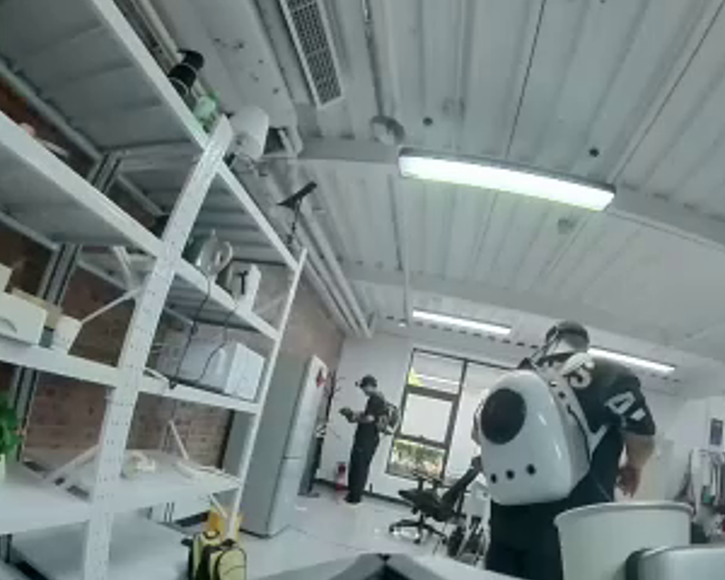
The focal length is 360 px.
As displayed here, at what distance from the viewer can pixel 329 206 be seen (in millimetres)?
3382

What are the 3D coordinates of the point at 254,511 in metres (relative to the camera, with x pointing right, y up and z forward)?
(-0.848, -1.642, 2.372)

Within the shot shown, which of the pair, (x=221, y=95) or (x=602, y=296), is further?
(x=602, y=296)

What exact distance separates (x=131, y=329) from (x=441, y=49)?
1.904 meters

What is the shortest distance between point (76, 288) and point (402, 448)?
14.158 feet

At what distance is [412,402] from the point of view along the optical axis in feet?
16.134

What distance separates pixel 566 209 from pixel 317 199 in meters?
1.999

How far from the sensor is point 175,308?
1980mm

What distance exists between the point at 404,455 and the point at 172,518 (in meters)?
3.356

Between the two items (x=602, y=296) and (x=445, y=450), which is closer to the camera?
(x=602, y=296)

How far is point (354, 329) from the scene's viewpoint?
5.352 meters

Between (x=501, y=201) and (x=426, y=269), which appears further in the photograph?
(x=426, y=269)

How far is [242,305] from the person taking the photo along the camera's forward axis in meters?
1.638

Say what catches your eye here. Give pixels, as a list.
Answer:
- cup [619, 549]

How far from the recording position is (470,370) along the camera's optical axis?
16.449 ft

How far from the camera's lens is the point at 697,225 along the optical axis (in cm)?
197.3

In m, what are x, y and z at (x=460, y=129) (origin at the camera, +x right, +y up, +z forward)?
(0.589, 1.014, 2.236)

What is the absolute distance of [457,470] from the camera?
4458mm
